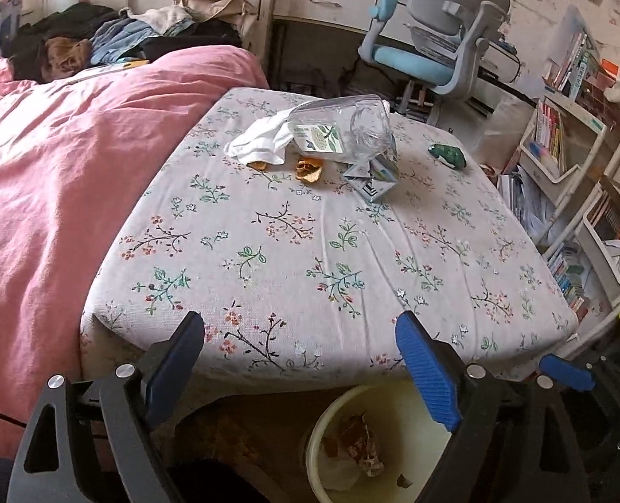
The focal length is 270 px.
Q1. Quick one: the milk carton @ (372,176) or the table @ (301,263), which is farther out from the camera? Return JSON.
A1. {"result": "milk carton"}

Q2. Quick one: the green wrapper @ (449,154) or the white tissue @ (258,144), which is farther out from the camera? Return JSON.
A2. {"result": "green wrapper"}

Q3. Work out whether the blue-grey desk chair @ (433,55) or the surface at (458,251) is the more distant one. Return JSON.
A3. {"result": "blue-grey desk chair @ (433,55)"}

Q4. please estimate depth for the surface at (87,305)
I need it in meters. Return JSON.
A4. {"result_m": 0.148}

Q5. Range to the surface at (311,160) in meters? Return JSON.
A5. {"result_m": 0.285}

